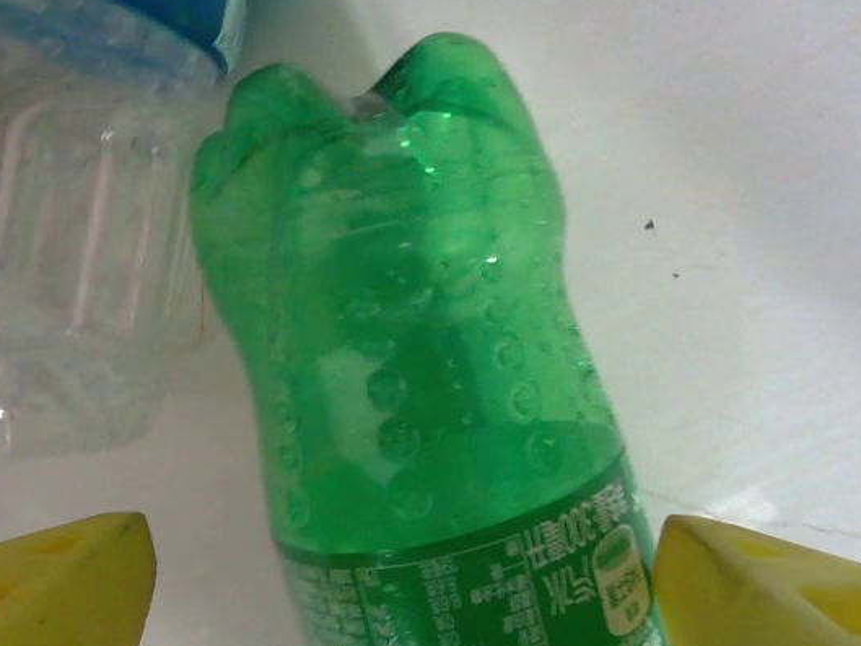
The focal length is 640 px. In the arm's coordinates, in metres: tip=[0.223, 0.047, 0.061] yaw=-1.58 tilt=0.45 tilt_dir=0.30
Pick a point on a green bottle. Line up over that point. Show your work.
Green bottle: pixel (461, 529)
Where the gripper would land: (404, 547)
Error right in the image ~ 0.009 m
Error up in the image ~ 0.007 m
Image right, in the arm's axes = (cos(yaw), sin(yaw)) = (cos(-1.58), sin(-1.58)) = (-0.009, -1.000)
Image up, in the arm's axes = (-sin(yaw), cos(yaw)) = (1.000, -0.009)
Move = error right * image right + error up * image up = 0.009 * (-0.009, -1.000) + 0.007 * (1.000, -0.009) = (0.007, -0.009) m
New position = tip + move = (0.223, 0.047) + (0.007, -0.009) = (0.230, 0.038) m
Length of the move = sqrt(0.007**2 + (-0.009)**2) = 0.011 m
Lined up already (within 0.02 m)? 0.011 < 0.02, so yes
